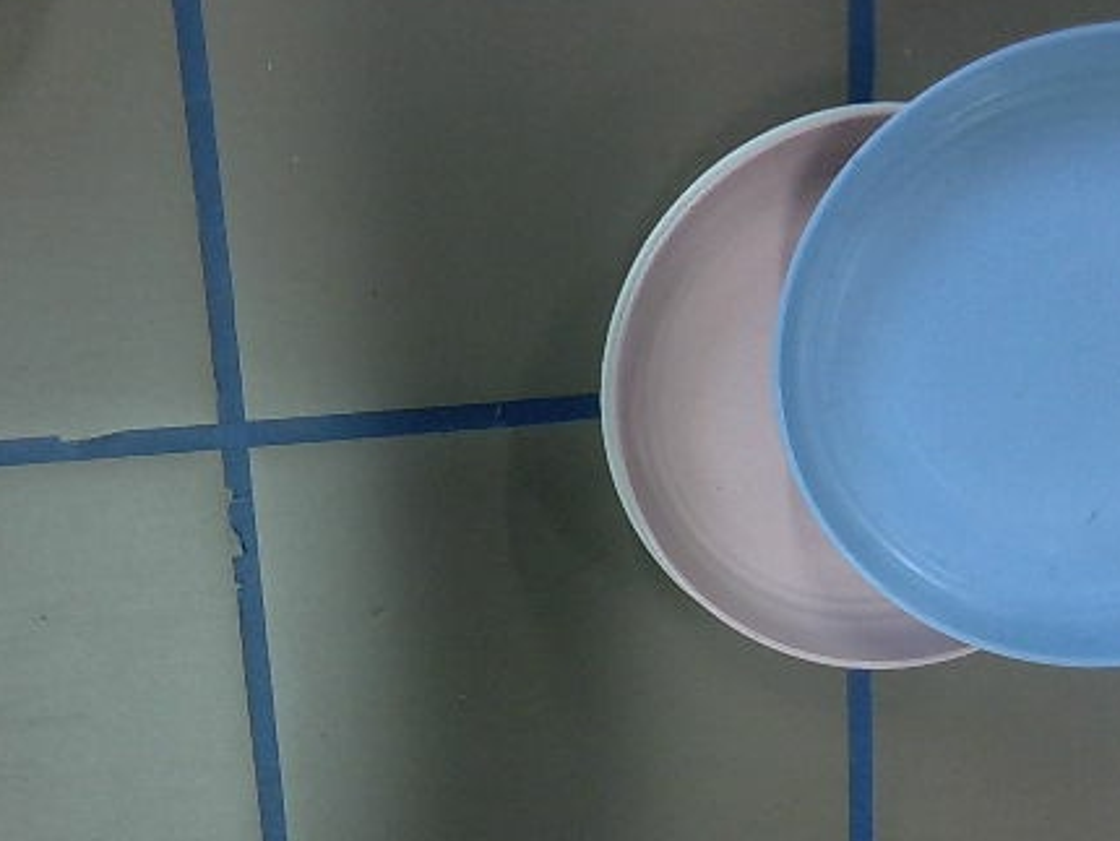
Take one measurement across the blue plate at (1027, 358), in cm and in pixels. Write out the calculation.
Real span ≈ 20.9 cm
Edges: (1027, 42), (1027, 657)
Apparent span = 657 − 42 = 615 px
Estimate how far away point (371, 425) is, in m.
0.461
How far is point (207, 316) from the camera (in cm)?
44.9
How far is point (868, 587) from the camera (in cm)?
47.5
